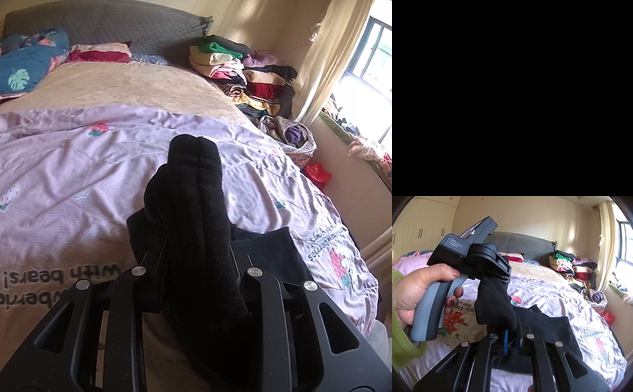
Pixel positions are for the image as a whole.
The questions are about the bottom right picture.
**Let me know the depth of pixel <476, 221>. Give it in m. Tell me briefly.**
About 1.73 m from the camera.

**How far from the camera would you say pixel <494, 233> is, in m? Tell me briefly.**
Depth: 1.79 m.

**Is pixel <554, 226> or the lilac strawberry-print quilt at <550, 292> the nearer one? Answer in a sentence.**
It's the lilac strawberry-print quilt at <550, 292>.

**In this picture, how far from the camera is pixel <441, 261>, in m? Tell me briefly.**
About 0.08 m from the camera.

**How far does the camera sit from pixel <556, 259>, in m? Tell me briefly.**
Roughly 1.47 m from the viewpoint.

